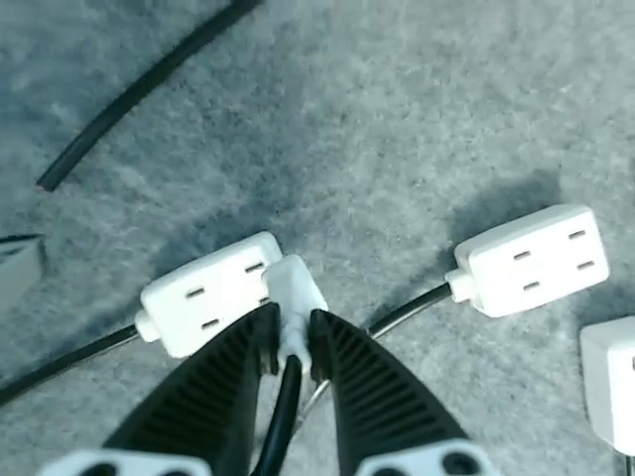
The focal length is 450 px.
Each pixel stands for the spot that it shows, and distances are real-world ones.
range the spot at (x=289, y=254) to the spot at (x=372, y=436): 9.5cm
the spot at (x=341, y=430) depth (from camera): 8.7cm
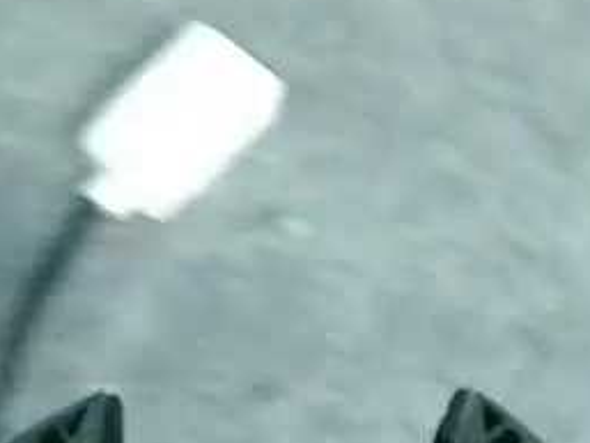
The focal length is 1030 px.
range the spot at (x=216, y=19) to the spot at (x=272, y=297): 8.6cm
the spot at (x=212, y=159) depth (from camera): 27.8cm
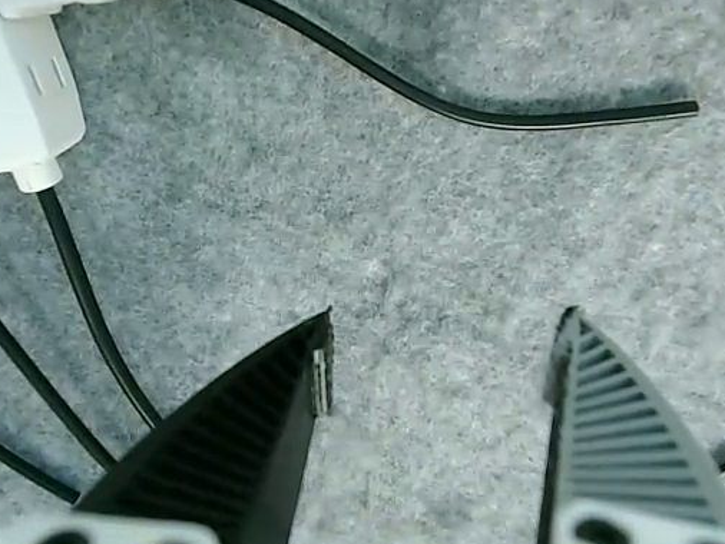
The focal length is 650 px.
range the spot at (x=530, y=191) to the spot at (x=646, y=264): 4.7cm
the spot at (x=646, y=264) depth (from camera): 21.8cm
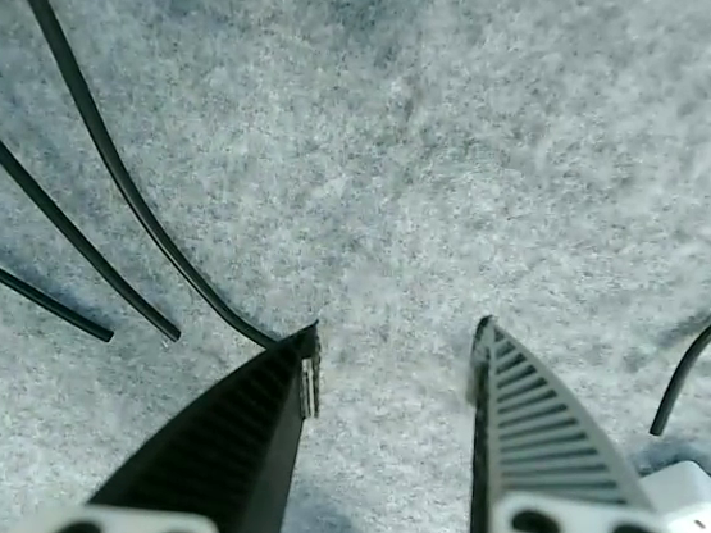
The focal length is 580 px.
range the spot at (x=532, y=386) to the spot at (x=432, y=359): 10.8cm
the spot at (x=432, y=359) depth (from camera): 21.3cm
